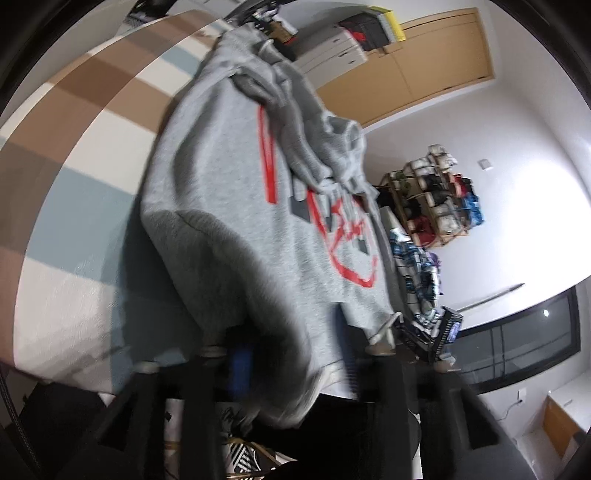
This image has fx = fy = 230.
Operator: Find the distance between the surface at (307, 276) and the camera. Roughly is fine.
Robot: Around 246 millimeters
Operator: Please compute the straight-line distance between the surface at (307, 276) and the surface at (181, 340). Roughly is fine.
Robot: Around 152 millimeters
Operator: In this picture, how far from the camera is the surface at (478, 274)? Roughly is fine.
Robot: Around 1185 millimeters
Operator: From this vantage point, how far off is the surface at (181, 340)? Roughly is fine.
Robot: Around 125 millimeters
